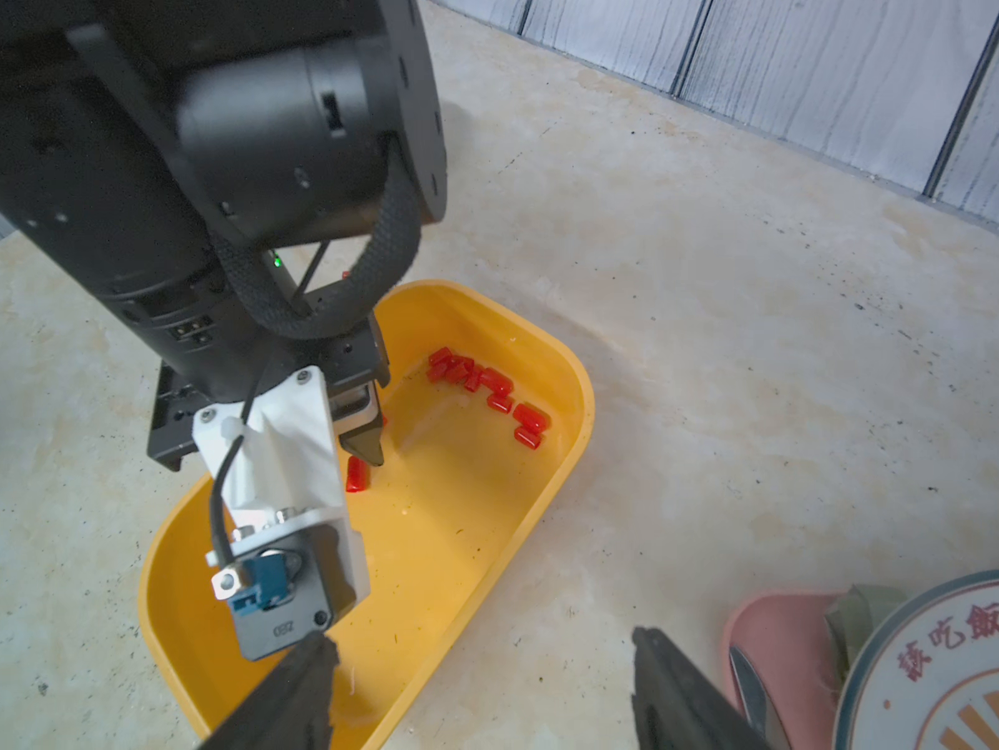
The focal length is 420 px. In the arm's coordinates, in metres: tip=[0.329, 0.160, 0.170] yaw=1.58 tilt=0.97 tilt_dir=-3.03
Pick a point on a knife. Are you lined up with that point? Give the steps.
Knife: at (762, 717)
Spot straight below the gripper: (528, 641)
Offset right in the picture ≈ 0.112 m
Offset up in the picture ≈ -0.029 m
Picture right, in the arm's axes = (cos(yaw), sin(yaw)) = (cos(1.58), sin(1.58)) = (-0.009, 1.000)
Picture up, in the arm's axes = (-sin(yaw), cos(yaw)) = (-1.000, -0.009)
Move = offset right × picture right + offset up × picture up = 0.112 × (-0.009, 1.000) + (-0.029) × (-1.000, -0.009) = (0.028, 0.112) m
Target = tip + move = (0.329, 0.160) + (0.028, 0.112) = (0.357, 0.272) m
Length of the move = √(0.028² + 0.112²) = 0.115 m
Lined up (within 0.02 m)? 0.115 ≥ 0.02, so no
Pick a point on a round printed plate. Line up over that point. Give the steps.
Round printed plate: at (974, 667)
Spot straight below the gripper: (528, 641)
Offset right in the picture ≈ 0.198 m
Offset up in the picture ≈ -0.008 m
Picture right, in the arm's axes = (cos(yaw), sin(yaw)) = (cos(1.58), sin(1.58)) = (-0.009, 1.000)
Picture up, in the arm's axes = (-sin(yaw), cos(yaw)) = (-1.000, -0.009)
Move = offset right × picture right + offset up × picture up = 0.198 × (-0.009, 1.000) + (-0.008) × (-1.000, -0.009) = (0.006, 0.198) m
Target = tip + move = (0.329, 0.160) + (0.006, 0.198) = (0.335, 0.358) m
Length of the move = √(0.006² + 0.198²) = 0.198 m
Lined up already (within 0.02 m)? 0.198 ≥ 0.02, so no
